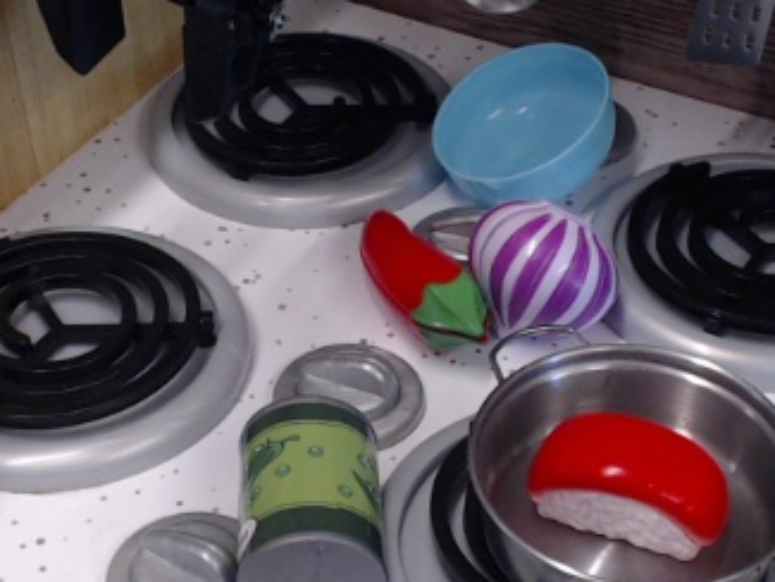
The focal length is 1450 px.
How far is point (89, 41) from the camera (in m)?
0.501
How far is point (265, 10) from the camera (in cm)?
45.0
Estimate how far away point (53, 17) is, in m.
0.485
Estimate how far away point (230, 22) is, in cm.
45.0
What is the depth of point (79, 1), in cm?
48.6
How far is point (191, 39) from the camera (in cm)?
45.9
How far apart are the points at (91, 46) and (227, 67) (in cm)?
6.8
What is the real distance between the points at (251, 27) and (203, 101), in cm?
3.5
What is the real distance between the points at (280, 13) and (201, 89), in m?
0.040
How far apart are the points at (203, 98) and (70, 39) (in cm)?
5.3
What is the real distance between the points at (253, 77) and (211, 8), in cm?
4.9
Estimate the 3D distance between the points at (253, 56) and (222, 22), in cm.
3.8
